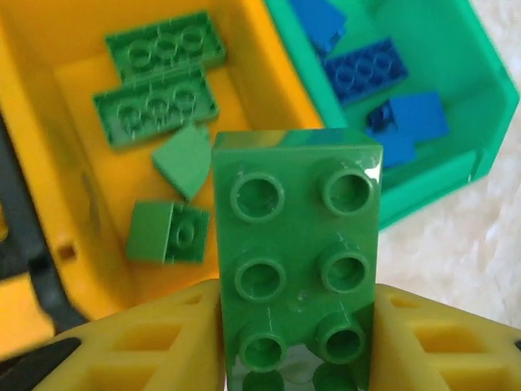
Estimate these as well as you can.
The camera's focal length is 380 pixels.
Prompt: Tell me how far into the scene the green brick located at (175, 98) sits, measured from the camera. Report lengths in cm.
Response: 21.8 cm

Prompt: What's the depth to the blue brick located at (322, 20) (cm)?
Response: 24.2 cm

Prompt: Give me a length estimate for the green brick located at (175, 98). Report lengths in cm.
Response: 6.3 cm

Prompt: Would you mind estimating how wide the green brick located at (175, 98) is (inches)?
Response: 1.3 in

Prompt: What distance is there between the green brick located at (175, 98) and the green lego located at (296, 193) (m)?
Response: 0.168 m

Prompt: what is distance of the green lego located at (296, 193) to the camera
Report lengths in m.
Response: 0.072 m

